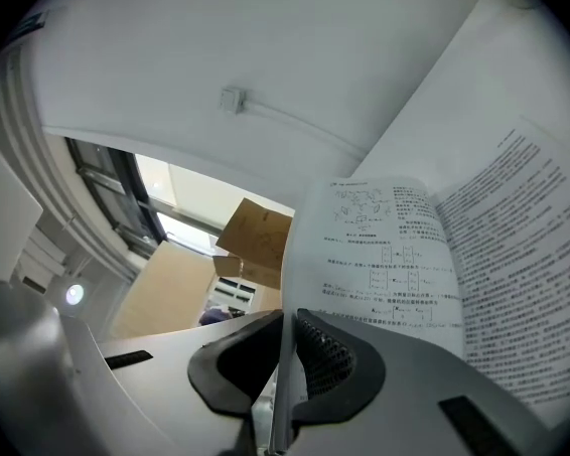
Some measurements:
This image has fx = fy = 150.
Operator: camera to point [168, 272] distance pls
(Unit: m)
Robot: 1.191 meters
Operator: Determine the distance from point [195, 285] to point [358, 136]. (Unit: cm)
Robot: 154.7 centimeters
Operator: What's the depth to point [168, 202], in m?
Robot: 1.530 meters
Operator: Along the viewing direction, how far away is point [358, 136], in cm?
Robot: 45.6 centimeters
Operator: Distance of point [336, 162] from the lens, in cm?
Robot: 54.5 centimeters
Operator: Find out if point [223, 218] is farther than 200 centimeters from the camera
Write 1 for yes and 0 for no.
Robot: 0
